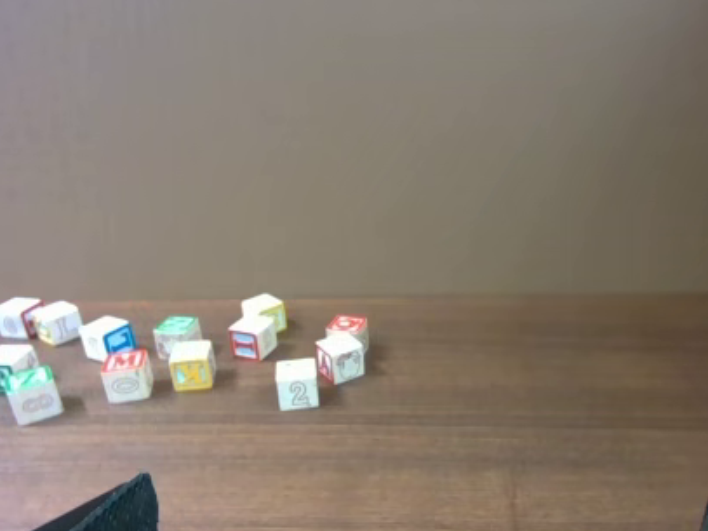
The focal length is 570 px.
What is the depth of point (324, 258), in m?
0.62
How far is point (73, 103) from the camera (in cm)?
54.2
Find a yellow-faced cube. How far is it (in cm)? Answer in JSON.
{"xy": [193, 352], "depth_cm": 46.2}
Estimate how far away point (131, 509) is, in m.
0.09
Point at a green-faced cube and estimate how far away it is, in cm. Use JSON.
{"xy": [30, 385], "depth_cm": 41.6}
